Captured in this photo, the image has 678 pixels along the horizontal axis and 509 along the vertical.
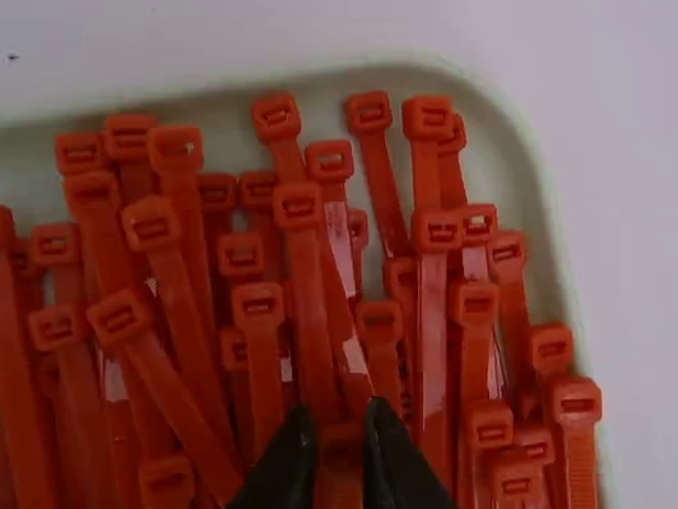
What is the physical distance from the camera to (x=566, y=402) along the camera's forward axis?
4.11 inches

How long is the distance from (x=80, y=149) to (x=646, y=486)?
0.151 m

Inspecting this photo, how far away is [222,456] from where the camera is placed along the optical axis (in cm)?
9.4

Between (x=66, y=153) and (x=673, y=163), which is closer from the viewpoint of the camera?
(x=66, y=153)

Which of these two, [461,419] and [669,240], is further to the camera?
[669,240]

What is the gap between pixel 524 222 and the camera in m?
0.112

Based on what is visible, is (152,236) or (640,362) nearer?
(152,236)

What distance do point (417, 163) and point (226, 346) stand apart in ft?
0.175

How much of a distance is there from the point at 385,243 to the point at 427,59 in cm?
4.1

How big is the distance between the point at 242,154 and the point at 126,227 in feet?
0.096

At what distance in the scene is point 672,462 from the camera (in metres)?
0.124

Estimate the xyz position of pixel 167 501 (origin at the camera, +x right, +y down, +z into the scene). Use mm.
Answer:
(-32, 46, 93)

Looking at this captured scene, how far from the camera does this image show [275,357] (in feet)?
0.316

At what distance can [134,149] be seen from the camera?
0.310 ft

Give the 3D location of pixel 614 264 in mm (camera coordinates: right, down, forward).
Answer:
(69, 3, 124)

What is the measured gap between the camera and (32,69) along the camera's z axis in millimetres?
107

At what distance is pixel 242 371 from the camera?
9.8 centimetres

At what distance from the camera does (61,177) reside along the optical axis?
0.100 metres

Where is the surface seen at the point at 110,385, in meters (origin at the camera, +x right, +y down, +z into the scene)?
(-0.044, 0.025, 0.095)

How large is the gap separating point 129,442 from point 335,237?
5.6 centimetres

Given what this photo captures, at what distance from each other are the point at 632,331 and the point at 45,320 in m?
0.132
